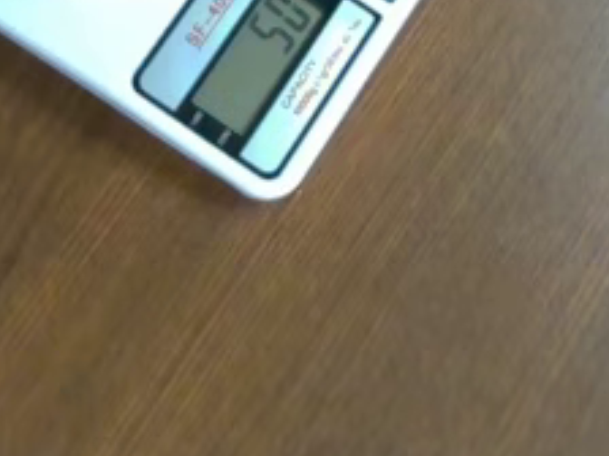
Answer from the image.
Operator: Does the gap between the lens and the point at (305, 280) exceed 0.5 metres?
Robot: No.
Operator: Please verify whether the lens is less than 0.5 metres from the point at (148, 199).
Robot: Yes.
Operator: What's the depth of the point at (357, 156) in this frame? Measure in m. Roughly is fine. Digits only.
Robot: 0.30
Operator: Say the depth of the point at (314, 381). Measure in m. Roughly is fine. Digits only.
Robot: 0.29
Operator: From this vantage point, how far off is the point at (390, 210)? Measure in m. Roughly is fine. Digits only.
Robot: 0.30
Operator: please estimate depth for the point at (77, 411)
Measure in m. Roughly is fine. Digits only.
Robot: 0.28
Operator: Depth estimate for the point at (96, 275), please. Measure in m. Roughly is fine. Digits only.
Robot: 0.29
